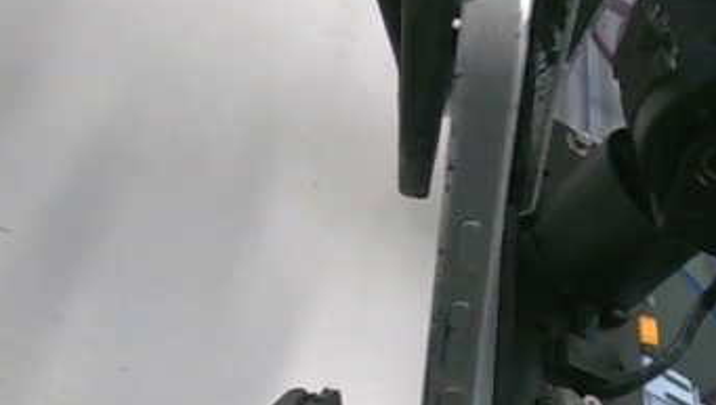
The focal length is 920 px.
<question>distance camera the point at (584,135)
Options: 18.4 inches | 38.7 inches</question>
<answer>18.4 inches</answer>
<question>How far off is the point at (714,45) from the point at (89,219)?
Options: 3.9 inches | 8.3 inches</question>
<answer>8.3 inches</answer>
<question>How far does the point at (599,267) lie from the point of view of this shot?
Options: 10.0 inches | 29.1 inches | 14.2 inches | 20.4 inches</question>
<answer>14.2 inches</answer>
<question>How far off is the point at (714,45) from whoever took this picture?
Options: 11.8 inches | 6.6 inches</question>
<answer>11.8 inches</answer>
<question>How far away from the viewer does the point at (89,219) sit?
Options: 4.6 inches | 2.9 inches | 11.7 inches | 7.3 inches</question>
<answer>11.7 inches</answer>
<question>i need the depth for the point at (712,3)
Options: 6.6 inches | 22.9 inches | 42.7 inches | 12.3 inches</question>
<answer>12.3 inches</answer>
